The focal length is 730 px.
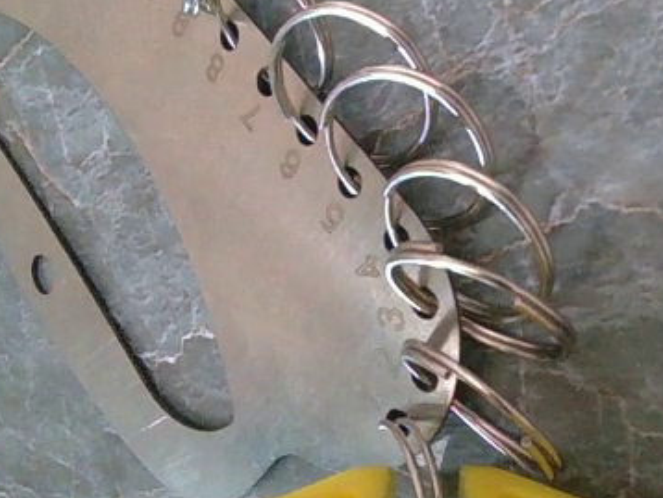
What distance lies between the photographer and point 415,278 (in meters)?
0.091

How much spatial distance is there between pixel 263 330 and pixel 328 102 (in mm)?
36

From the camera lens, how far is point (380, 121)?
9.6 cm

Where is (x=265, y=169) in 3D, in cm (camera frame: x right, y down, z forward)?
(-0.9, -1.1, 10.6)

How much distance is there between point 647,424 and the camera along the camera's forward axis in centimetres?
7.8

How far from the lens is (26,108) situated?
149 millimetres

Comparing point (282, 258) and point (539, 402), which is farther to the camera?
point (282, 258)

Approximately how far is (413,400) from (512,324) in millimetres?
17

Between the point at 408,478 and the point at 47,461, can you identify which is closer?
the point at 408,478

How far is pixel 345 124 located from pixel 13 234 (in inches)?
3.50

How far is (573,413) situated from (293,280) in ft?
0.142

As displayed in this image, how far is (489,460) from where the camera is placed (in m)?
0.092

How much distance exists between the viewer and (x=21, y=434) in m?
0.166

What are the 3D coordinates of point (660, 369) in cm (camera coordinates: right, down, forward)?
(3.6, 1.3, 7.6)

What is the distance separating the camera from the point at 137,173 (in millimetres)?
130

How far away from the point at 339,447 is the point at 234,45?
0.061m

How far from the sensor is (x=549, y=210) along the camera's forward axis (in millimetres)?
82

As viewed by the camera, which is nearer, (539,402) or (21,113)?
(539,402)

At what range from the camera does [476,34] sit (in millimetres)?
85

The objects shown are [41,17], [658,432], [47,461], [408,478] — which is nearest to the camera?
[658,432]

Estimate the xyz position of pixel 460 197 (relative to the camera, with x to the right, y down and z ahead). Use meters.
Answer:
(0.016, -0.007, 0.090)

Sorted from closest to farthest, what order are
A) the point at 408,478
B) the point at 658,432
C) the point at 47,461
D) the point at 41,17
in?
1. the point at 658,432
2. the point at 408,478
3. the point at 41,17
4. the point at 47,461
